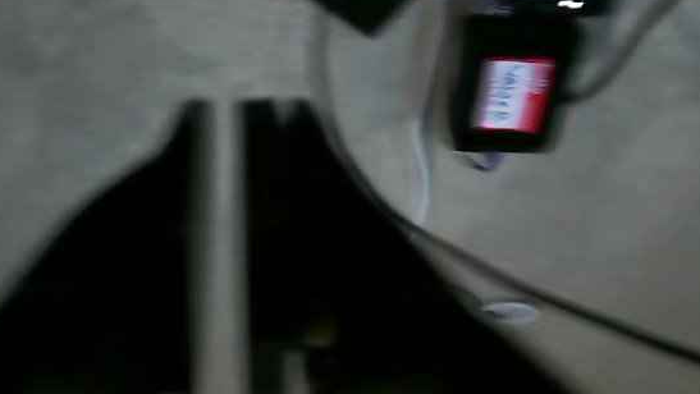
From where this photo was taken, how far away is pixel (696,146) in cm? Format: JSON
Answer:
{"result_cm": 28.9}
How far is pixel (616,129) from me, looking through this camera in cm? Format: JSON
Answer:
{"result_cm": 28.4}
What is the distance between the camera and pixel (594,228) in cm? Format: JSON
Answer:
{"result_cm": 30.4}
